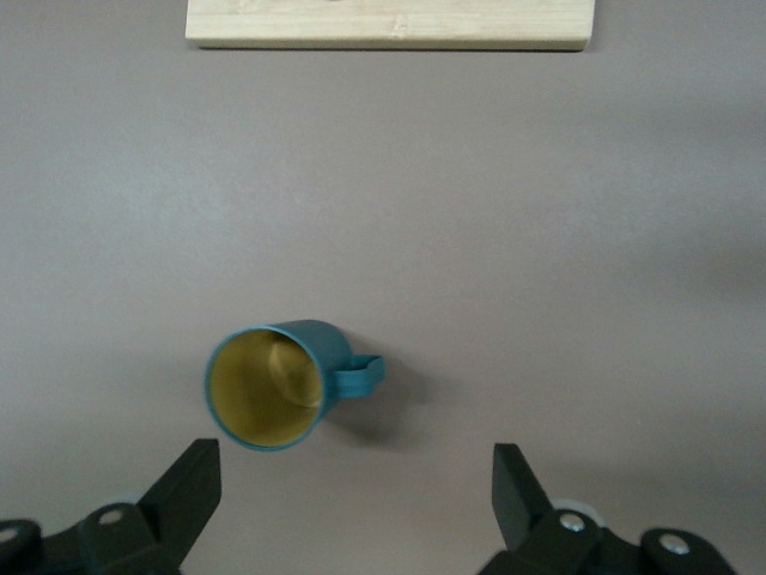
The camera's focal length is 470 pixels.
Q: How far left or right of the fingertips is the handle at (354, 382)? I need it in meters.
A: left: 0.011 meters
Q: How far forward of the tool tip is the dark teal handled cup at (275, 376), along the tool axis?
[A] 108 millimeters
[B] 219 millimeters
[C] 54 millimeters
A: B
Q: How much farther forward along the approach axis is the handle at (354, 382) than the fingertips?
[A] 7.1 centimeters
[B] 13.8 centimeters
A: B
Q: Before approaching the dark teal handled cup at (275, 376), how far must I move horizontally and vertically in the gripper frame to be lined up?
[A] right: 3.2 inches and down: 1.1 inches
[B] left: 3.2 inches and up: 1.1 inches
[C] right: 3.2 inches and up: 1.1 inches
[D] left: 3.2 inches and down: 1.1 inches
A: D
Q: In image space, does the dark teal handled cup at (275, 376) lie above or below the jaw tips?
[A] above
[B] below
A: A
